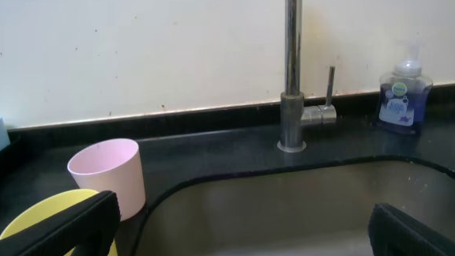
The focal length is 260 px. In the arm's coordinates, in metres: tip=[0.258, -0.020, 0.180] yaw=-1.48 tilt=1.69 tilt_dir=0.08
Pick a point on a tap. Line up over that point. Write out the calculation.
Tap: at (300, 116)
Spot straight below the gripper: below the picture
Error right in the picture ≈ 0.061 m
Error up in the picture ≈ 0.359 m
Picture right, in the arm's axes = (cos(yaw), sin(yaw)) = (cos(-1.48), sin(-1.48)) = (0.091, -0.996)
Picture up, in the arm's axes = (-sin(yaw), cos(yaw)) = (0.996, 0.091)
Move = error right × picture right + error up × picture up = 0.061 × (0.091, -0.996) + 0.359 × (0.996, 0.091) = (0.363, -0.028) m
Goal = tip + move = (0.258, -0.020) + (0.363, -0.028) = (0.621, -0.048) m
Length of the move = √(0.363² + (-0.028)²) = 0.364 m
Lined up already (within 0.02 m)? 0.364 ≥ 0.02, so no
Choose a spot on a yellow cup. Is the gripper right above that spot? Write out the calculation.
Yellow cup: at (61, 201)
Spot straight below the gripper: below the picture
Error right in the picture ≈ -0.205 m
Error up in the picture ≈ 0.103 m
Picture right, in the arm's axes = (cos(yaw), sin(yaw)) = (cos(-1.48), sin(-1.48)) = (0.091, -0.996)
Picture up, in the arm's axes = (-sin(yaw), cos(yaw)) = (0.996, 0.091)
Move = error right × picture right + error up × picture up = -0.205 × (0.091, -0.996) + 0.103 × (0.996, 0.091) = (0.084, 0.214) m
Goal = tip + move = (0.258, -0.020) + (0.084, 0.214) = (0.342, 0.194) m
Length of the move = √(0.084² + 0.214²) = 0.230 m
Lined up (within 0.02 m)? 0.230 ≥ 0.02, so no
